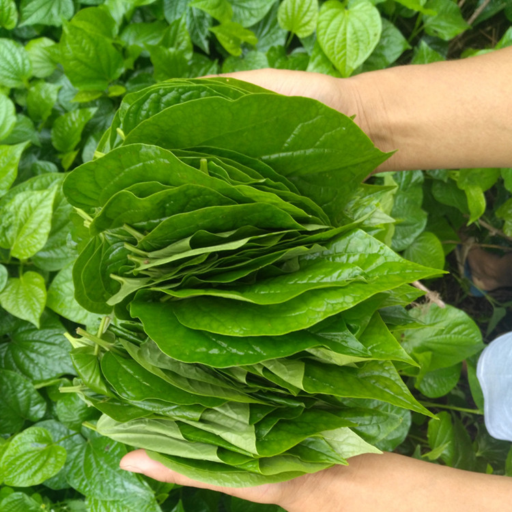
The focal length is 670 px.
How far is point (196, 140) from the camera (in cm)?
41.8
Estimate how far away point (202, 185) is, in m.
0.398
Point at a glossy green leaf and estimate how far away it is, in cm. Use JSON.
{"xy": [304, 302], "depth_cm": 40.8}
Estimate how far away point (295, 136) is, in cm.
42.3
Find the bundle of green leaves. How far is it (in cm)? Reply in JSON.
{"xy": [238, 285], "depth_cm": 43.1}
